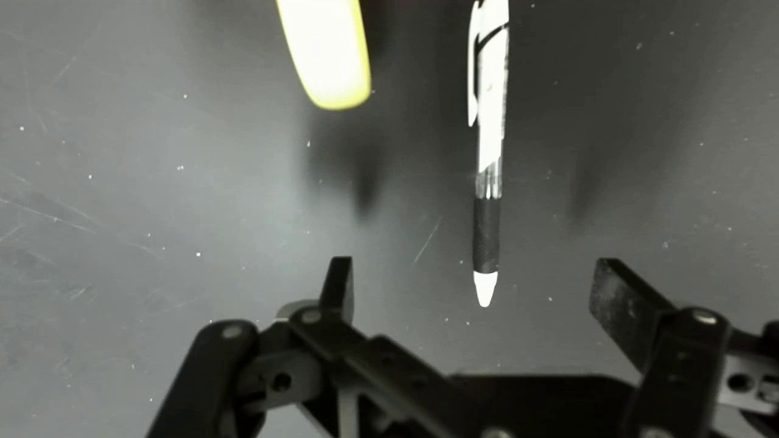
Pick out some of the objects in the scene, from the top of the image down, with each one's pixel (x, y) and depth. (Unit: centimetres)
- yellow plastic object: [325, 39]; 10.3 cm
- white and black pen: [487, 61]; 16.7 cm

